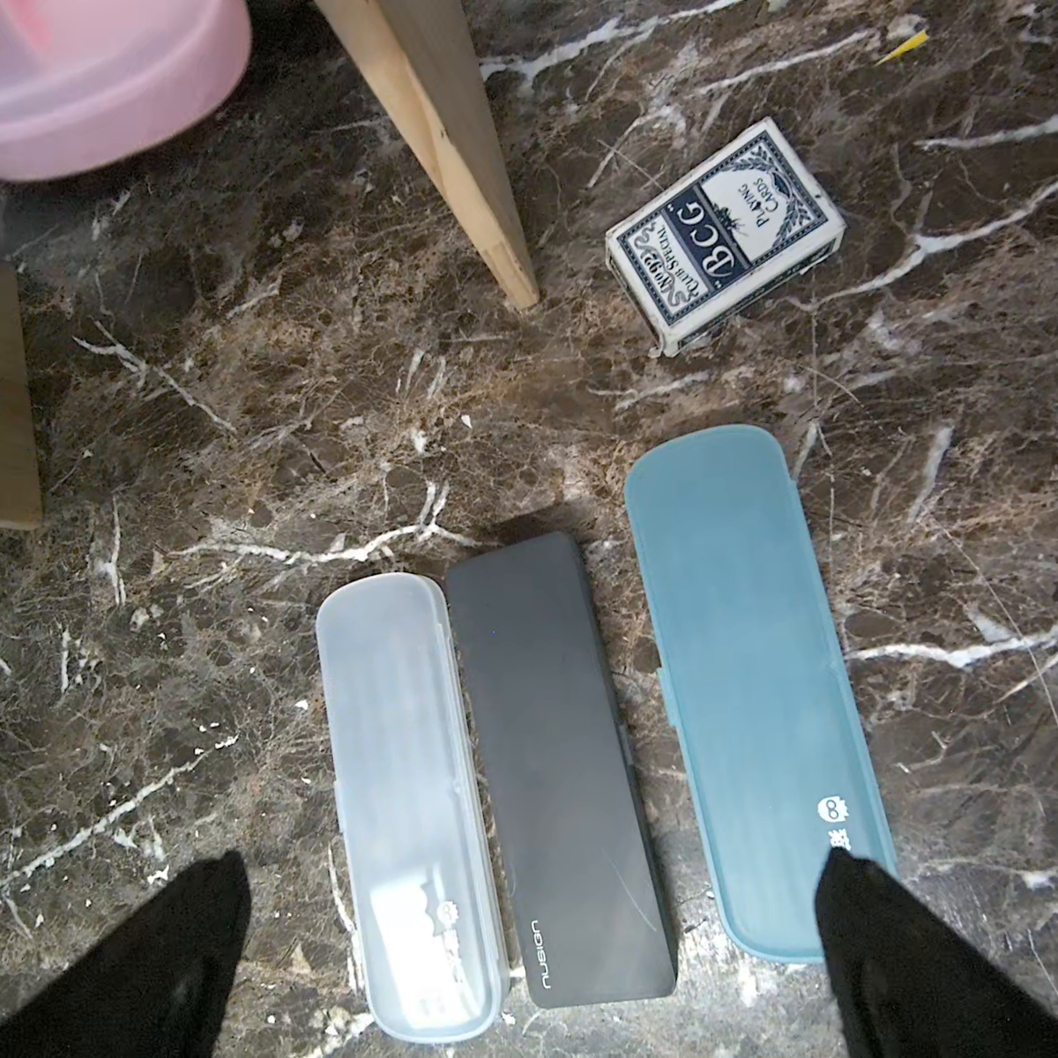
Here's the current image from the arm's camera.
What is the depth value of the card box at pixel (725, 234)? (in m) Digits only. 0.281
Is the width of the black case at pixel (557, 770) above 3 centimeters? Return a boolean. True
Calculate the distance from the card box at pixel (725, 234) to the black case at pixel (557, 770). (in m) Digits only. 0.249
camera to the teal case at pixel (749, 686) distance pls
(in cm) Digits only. 26.4
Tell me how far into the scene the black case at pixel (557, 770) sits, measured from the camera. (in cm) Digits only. 27.9
